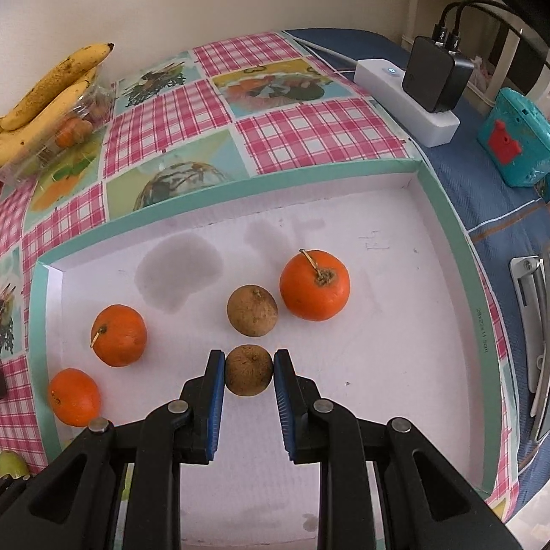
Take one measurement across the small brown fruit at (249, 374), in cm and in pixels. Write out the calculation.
Actual span ≈ 2.6 cm
Edge pixels: (249, 344), (249, 396)
Span in pixels = 396 − 344 = 52 px
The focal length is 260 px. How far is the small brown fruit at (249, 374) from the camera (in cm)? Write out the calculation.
Distance from the camera = focal length × actual span ÷ span in pixels = 260 × 2.6 ÷ 52 = 13.0 cm
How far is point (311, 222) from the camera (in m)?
0.158
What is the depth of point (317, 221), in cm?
15.8
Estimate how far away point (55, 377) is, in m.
0.129
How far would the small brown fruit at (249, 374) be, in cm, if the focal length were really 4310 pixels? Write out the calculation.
Distance from the camera = focal length × actual span ÷ span in pixels = 4310 × 2.6 ÷ 52 = 215.5 cm
